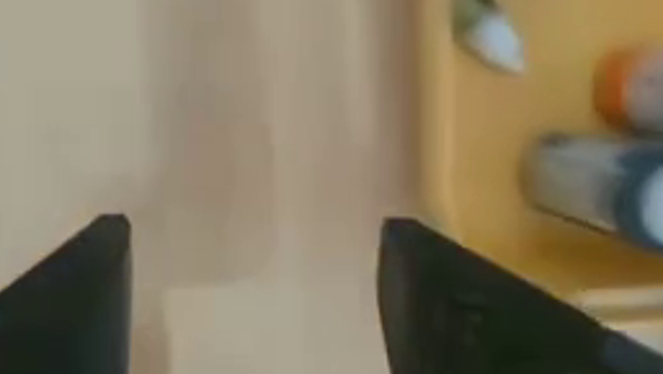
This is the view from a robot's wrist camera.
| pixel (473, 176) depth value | 14.3 inches |
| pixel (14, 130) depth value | 12.6 inches |
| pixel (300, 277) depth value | 13.9 inches |
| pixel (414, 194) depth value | 14.2 inches |
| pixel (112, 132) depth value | 13.0 inches |
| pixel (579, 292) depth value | 12.7 inches |
